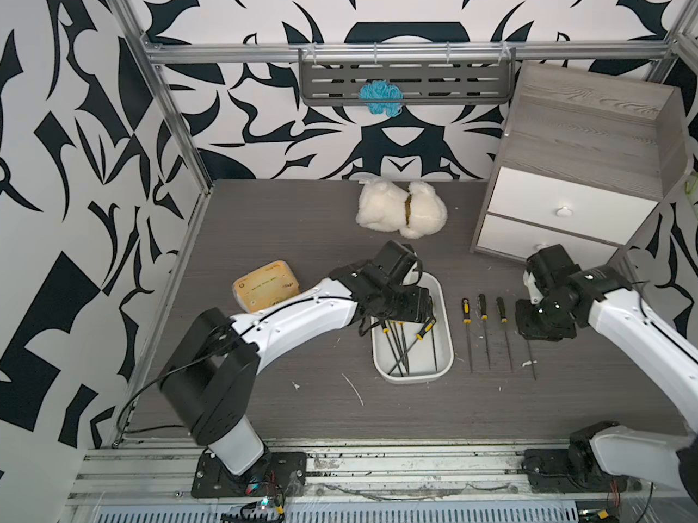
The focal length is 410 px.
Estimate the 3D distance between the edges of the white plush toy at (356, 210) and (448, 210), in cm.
23.3
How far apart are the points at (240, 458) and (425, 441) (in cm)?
36.5
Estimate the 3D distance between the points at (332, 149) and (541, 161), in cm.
59.0
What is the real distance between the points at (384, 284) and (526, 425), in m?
0.437
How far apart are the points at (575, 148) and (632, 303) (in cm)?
41.2
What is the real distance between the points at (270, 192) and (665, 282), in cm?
107.5
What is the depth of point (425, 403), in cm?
83.7
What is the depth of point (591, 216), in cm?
80.9
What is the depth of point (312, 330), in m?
0.547
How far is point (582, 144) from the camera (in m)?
0.860
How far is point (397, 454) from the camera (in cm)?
78.4
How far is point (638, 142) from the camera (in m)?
0.868
